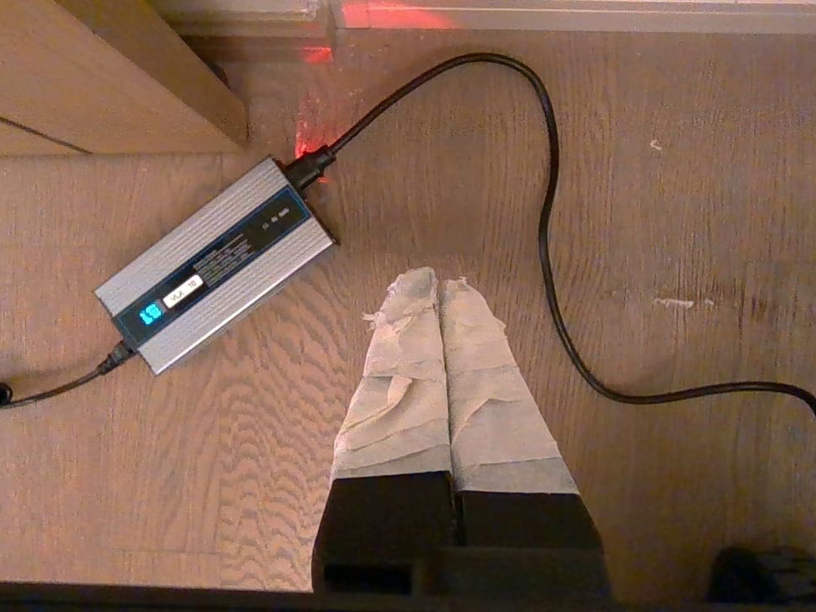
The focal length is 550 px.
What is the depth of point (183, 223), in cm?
51.1
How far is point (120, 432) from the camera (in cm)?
58.0
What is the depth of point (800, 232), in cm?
54.1
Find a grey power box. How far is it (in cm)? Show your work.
Location: (240, 247)
Edges: (124, 337), (303, 200)
Span in the image = sqrt((303 - 124)^2 + (337 - 200)^2) = 225 px
Actual span: about 21.1 cm
Distance from the camera = focal length * actual span / span in the image = 550 * 21.1 / 225 = 51.6 cm
